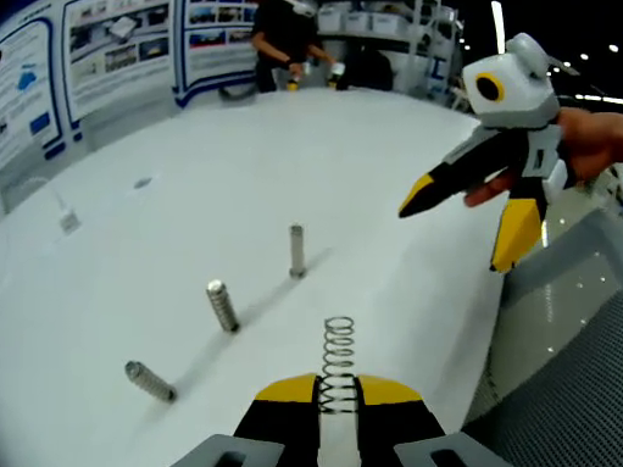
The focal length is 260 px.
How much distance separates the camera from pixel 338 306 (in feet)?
0.76

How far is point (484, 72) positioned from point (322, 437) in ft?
0.99

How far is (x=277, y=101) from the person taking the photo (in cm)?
100.2

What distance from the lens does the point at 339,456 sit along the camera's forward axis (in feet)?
0.42

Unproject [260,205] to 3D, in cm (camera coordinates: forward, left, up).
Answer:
(36.1, 7.3, 4.0)

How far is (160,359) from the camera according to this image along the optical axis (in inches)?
7.10

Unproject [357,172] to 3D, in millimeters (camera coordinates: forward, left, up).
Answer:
(452, -82, 110)

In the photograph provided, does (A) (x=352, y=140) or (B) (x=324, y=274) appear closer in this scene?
(B) (x=324, y=274)

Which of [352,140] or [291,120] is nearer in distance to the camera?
[352,140]

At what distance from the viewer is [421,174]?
0.47 metres

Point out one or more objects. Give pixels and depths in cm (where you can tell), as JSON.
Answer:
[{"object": "bare pin", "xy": [299, 253], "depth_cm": 24.0}, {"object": "spring", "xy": [337, 359]}, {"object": "wall", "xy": [46, 140]}]

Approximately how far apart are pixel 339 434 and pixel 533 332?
0.22 meters

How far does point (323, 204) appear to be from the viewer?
0.37 meters

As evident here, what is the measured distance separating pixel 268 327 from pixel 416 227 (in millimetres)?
232

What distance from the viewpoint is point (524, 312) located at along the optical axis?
8.17 inches

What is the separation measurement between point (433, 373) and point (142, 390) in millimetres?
250

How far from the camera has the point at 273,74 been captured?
1283 mm

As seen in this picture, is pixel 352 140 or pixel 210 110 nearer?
pixel 352 140
